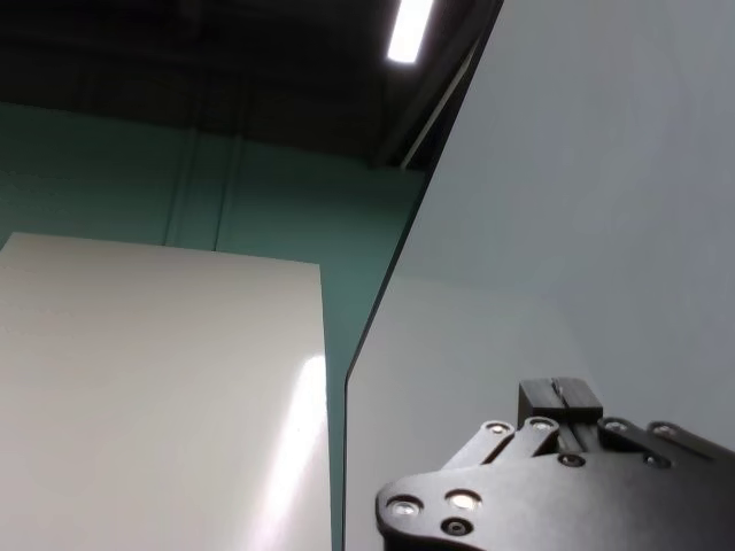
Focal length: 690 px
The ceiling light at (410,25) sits 1903 mm from the camera.
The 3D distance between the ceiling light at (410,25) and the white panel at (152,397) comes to 1177 mm.
